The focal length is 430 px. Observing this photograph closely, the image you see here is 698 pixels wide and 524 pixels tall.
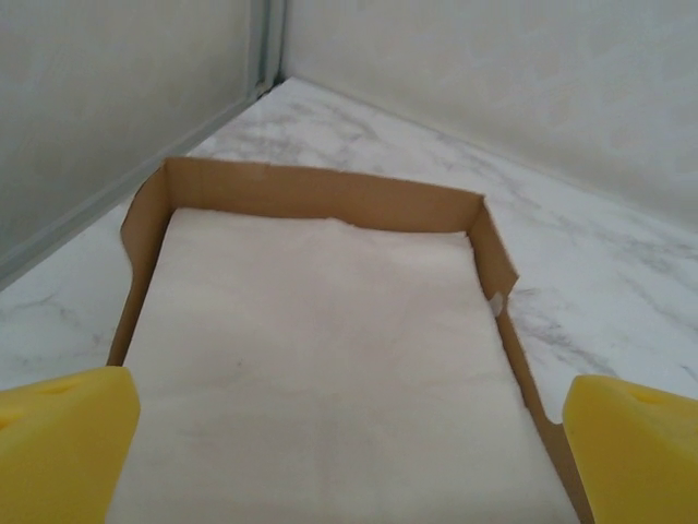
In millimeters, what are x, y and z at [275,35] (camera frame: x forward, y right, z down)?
(465, -79, -246)

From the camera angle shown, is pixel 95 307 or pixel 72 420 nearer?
pixel 72 420

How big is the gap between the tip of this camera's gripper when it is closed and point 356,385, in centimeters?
12.0

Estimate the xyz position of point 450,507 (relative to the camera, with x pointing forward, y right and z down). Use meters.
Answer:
(0.184, 0.045, 0.107)

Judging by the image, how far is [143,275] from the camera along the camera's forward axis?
225 millimetres

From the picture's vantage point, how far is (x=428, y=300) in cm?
25.9

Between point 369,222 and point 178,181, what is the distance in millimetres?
123

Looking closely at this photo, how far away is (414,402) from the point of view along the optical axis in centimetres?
21.2

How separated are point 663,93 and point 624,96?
2.9 centimetres

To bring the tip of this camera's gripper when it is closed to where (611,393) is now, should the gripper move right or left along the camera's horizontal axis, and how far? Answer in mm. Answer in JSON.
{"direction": "right", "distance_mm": 48}

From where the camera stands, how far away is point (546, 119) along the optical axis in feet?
1.40

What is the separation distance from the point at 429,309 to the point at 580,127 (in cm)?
29.1

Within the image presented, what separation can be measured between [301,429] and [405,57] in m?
0.39

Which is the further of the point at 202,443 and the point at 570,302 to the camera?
the point at 570,302

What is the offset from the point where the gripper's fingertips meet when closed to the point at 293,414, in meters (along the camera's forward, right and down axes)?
(0.099, -0.025, 0.041)

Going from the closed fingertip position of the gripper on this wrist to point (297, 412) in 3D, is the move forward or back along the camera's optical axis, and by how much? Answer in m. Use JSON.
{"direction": "forward", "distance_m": 0.101}

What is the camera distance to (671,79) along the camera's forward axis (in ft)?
1.20

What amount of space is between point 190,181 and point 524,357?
0.22 meters

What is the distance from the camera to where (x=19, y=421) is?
6.8cm

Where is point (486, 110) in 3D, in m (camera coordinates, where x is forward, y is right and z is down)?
(0.445, 0.146, -0.156)

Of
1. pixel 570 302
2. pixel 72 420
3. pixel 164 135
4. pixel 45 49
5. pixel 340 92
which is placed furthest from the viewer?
pixel 340 92

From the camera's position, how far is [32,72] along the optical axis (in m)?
0.25

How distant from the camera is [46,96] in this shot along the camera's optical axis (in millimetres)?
269

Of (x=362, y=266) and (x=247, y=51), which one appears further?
(x=247, y=51)

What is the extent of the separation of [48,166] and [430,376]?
0.933 ft

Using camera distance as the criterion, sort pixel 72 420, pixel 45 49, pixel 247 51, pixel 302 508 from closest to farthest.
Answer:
pixel 72 420 → pixel 302 508 → pixel 45 49 → pixel 247 51

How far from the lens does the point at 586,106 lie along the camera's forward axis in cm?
40.4
